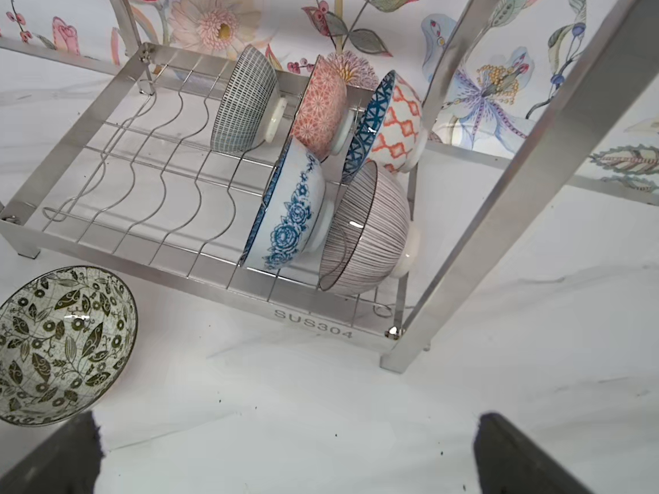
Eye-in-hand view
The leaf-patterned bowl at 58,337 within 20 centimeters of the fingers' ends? No
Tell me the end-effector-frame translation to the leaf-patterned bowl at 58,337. 19.5 centimeters left / 15.6 centimeters down / 19.8 centimeters forward
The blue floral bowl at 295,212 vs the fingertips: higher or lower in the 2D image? Higher
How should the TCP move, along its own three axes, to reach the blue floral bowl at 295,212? 1.3 centimeters right / 4.3 centimeters down / 20.1 centimeters forward
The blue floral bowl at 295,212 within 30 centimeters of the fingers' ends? Yes
